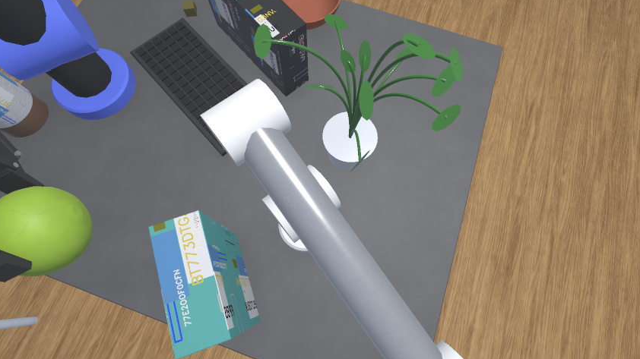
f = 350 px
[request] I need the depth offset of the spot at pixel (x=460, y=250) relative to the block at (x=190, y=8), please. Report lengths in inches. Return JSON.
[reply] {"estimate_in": 24}
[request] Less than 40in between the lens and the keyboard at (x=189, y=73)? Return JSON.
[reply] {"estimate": true}
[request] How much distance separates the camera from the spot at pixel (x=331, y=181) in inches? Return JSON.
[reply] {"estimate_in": 25}
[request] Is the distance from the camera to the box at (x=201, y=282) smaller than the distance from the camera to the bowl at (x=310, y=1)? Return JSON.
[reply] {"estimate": true}
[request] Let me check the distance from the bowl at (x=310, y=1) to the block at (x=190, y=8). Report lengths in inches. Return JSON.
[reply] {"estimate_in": 10}
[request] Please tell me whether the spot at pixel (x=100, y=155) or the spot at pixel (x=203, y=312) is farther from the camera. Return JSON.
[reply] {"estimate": "spot at pixel (x=100, y=155)"}
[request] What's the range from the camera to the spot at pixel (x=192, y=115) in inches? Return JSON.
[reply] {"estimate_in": 26}
